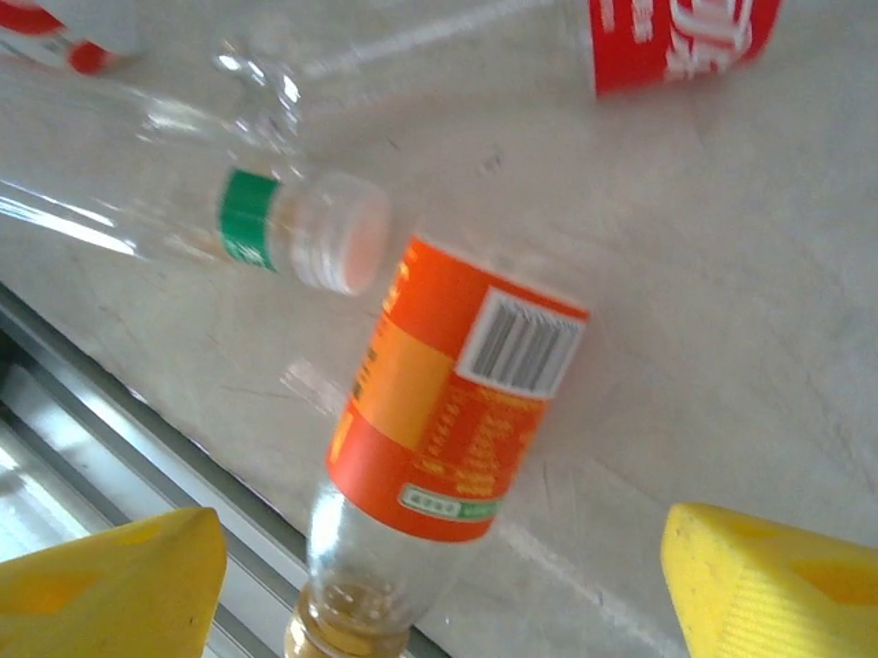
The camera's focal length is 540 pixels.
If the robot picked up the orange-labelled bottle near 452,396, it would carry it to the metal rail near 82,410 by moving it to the left in the frame.
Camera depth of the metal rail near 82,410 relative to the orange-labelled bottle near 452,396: farther.
